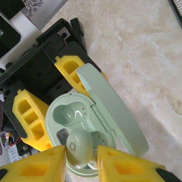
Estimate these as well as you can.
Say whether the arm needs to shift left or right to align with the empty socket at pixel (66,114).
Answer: left
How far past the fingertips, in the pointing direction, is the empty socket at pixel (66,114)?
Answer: 3 centimeters
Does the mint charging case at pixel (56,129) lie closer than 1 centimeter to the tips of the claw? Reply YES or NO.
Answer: NO
